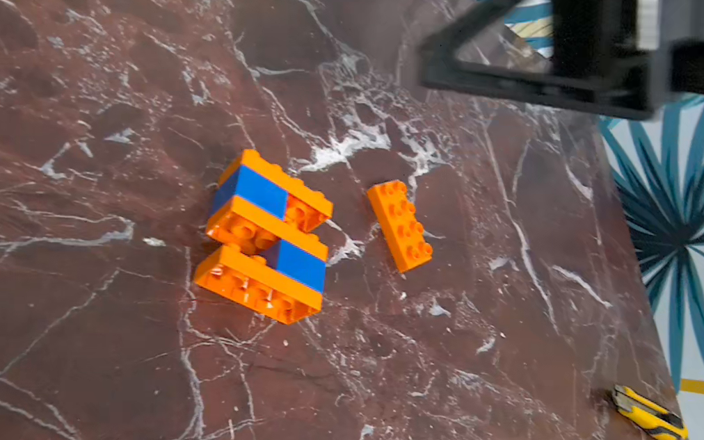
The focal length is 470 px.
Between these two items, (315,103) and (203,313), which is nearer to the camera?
(203,313)

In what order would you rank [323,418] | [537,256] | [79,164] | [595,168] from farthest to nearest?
[595,168] > [537,256] > [323,418] > [79,164]

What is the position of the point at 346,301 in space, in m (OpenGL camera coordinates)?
(-0.006, -0.052, -0.313)

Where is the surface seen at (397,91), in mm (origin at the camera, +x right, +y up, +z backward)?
(35, 105, -454)

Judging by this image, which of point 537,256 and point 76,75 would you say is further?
point 537,256

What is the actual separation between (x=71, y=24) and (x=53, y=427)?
0.20 m

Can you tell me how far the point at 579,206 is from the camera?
659 mm

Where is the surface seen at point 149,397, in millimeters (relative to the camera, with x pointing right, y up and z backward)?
(-95, -78, -198)

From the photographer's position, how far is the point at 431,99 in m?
0.49

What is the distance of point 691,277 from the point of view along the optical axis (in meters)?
0.72

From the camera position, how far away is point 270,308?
0.26m

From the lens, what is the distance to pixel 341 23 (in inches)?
16.89

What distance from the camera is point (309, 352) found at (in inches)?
10.80

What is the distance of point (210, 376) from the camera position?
224 millimetres

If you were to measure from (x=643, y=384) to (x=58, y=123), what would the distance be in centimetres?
65.3

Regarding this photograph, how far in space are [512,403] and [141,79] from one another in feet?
1.18

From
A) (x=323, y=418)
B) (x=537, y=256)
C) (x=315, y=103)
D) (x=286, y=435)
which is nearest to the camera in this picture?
(x=286, y=435)

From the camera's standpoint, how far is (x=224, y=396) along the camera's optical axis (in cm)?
22.5

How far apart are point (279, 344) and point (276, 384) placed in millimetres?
22

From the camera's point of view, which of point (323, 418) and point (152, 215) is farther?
point (323, 418)

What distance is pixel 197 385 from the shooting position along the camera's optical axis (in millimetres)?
217

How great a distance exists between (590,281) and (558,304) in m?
0.10

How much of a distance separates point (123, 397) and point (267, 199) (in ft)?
0.39
